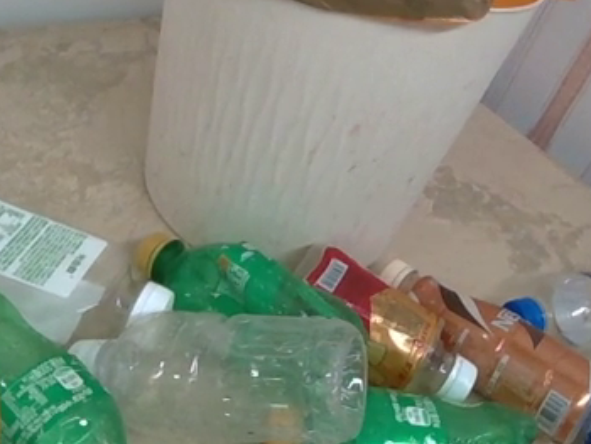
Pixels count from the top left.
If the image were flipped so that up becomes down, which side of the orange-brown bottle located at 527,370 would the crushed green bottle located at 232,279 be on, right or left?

left

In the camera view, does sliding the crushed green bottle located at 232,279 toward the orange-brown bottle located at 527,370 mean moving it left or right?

right

